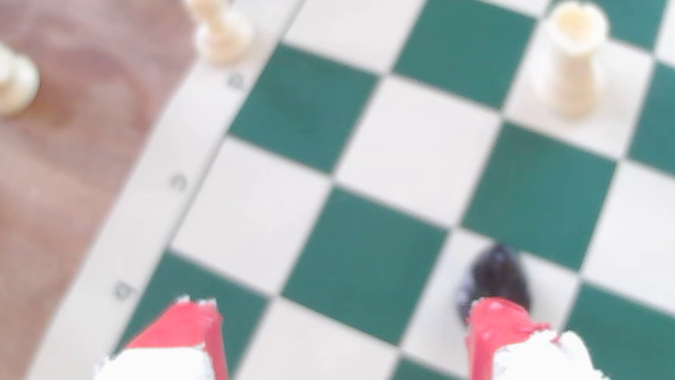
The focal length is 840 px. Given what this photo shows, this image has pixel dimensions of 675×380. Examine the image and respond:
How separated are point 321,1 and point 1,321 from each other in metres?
0.143

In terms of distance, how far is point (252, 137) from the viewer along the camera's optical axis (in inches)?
9.55

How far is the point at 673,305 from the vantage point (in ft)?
0.676

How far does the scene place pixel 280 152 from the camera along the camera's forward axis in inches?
9.41

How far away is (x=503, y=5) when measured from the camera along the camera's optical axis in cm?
24.5

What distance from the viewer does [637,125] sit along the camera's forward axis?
0.224 metres

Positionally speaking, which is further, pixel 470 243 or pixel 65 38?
pixel 65 38

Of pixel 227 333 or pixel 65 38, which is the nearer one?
pixel 227 333

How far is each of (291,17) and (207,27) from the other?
0.089ft

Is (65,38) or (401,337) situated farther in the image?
(65,38)

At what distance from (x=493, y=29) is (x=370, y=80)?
0.132 feet

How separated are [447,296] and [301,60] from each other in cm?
8.4

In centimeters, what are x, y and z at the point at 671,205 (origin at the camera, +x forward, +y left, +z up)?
(21.5, -9.2, -0.5)

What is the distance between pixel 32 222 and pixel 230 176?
6.8 centimetres

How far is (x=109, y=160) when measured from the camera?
24.8cm

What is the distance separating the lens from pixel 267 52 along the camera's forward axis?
252 mm

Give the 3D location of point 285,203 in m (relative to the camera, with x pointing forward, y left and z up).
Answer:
(0.234, 0.015, -0.004)

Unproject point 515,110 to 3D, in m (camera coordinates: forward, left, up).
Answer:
(0.233, -0.050, 0.023)

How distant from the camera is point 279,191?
0.773 ft

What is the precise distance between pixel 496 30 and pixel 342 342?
0.102 m

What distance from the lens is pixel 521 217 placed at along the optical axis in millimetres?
221
